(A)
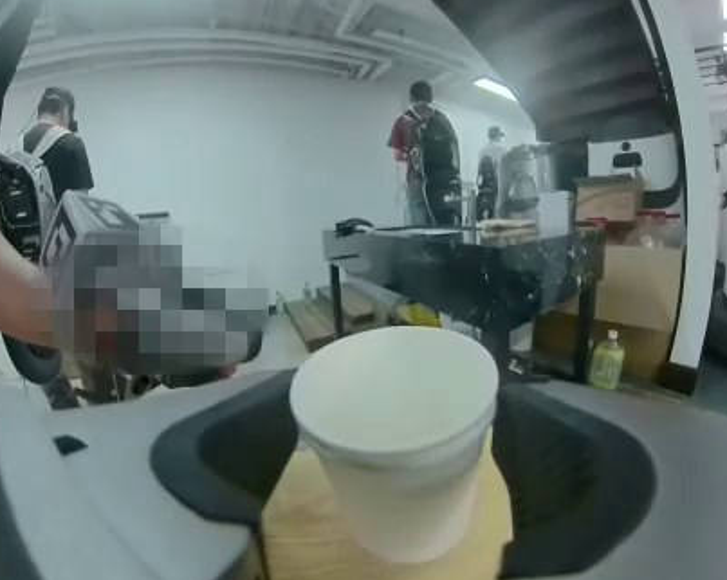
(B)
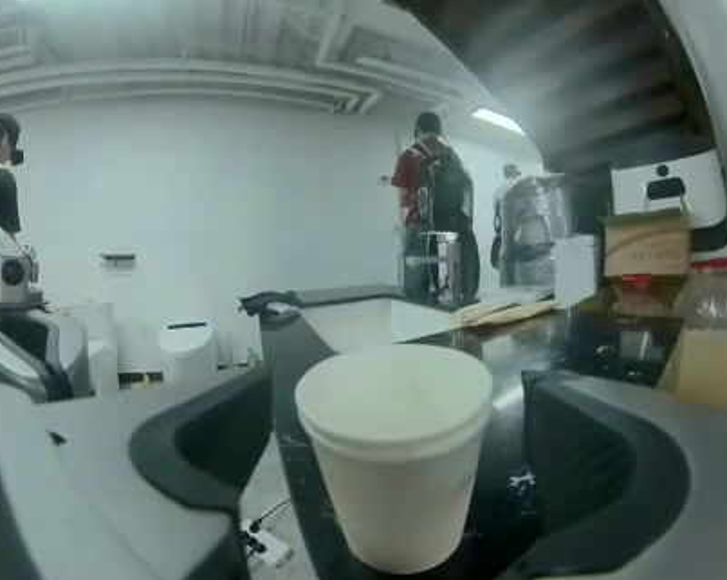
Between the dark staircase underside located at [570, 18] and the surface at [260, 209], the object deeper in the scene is the surface at [260, 209].
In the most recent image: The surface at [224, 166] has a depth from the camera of 2.37 metres.
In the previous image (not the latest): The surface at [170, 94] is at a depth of 2.03 metres.
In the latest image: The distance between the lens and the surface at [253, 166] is 2.49 metres.
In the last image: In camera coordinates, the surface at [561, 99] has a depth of 1.50 metres.
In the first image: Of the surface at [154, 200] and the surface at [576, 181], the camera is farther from the surface at [154, 200].
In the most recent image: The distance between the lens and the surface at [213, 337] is 2.13 metres.
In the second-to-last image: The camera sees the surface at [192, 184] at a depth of 2.35 metres.
